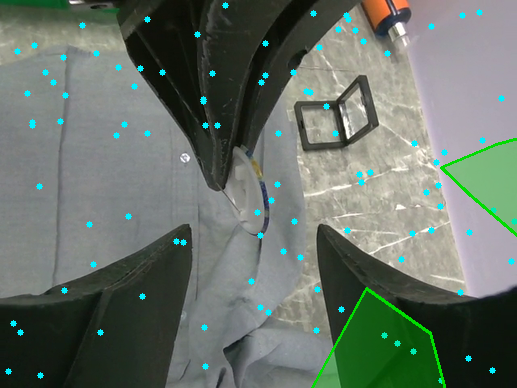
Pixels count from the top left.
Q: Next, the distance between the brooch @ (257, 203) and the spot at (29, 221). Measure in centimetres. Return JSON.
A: {"value_cm": 29.8}
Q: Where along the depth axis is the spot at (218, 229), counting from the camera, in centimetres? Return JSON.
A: {"value_cm": 36.5}
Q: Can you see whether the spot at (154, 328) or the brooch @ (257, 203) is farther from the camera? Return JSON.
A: {"value": "brooch @ (257, 203)"}
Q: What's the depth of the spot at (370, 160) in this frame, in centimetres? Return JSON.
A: {"value_cm": 47.3}
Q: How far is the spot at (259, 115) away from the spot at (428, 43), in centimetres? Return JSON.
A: {"value_cm": 52.4}
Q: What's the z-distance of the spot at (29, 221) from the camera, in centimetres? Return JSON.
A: {"value_cm": 31.7}
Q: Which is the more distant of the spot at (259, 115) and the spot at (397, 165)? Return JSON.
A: {"value": "spot at (397, 165)"}
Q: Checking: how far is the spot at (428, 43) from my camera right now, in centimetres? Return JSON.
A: {"value_cm": 52.1}
